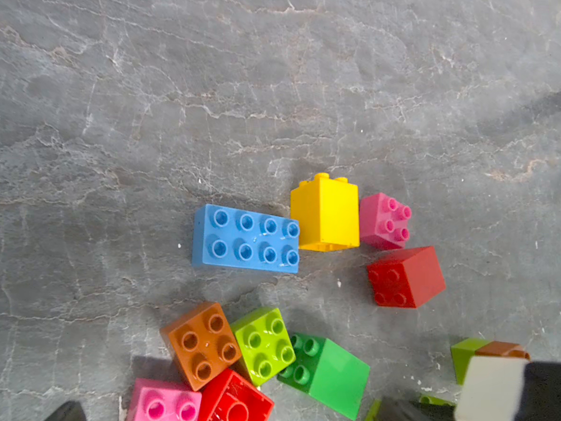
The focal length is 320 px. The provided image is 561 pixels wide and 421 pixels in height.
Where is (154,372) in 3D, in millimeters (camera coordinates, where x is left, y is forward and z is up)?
(68, 157, -82)

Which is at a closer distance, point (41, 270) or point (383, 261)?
point (41, 270)

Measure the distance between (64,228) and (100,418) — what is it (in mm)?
91

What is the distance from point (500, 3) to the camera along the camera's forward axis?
0.474m

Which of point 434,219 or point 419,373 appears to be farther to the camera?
point 434,219

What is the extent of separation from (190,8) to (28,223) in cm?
16.2

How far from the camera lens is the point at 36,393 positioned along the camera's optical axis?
12.6 cm

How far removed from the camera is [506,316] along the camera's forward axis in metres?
0.360

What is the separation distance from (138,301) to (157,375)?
39mm

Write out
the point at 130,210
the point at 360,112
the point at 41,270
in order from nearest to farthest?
the point at 41,270
the point at 130,210
the point at 360,112

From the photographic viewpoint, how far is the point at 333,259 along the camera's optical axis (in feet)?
0.801

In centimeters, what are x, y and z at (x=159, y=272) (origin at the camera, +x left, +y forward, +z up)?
(6.8, 16.9, -3.3)

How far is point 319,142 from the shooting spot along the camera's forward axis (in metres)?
0.257

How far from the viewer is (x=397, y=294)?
24.1 centimetres

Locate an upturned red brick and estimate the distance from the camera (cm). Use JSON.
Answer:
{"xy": [234, 415], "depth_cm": 16.0}

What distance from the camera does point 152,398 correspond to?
13.5cm

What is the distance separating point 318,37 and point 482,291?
10.71 inches

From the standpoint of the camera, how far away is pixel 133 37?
0.187 metres
